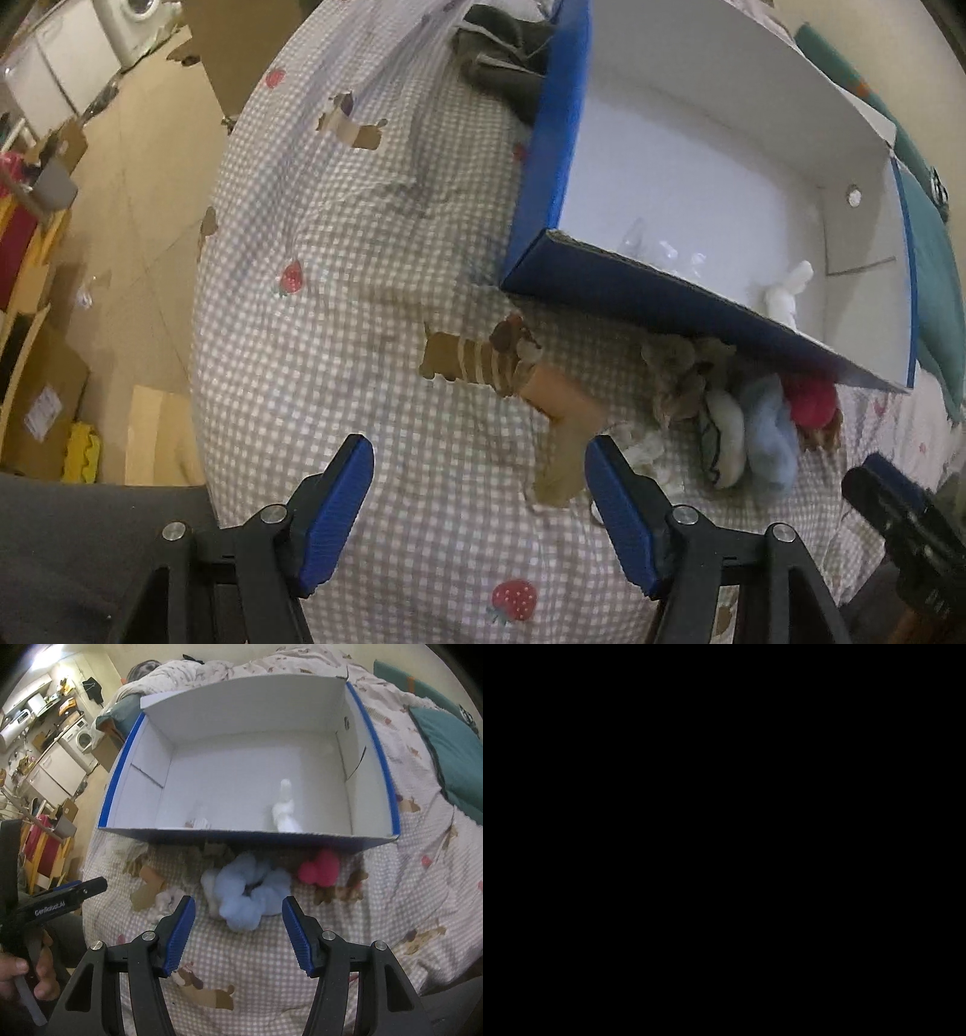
**What distance is there between the spot at (117, 910) and the small whitish tuft at pixel (169, 899) (cm)?**
roughly 10.7 cm

**Let me know the depth of the spot at (261, 992). Report lengths in cm.**
roughly 15.6 cm

**How far is the checked bedspread at pixel (260, 961) located from the spot at (261, 992) (cm)?**
roughly 3.8 cm

**Could you tell me how far apart the spot at (275, 853) and the spot at (367, 818) really are (cm)?**
roughly 12.6 cm

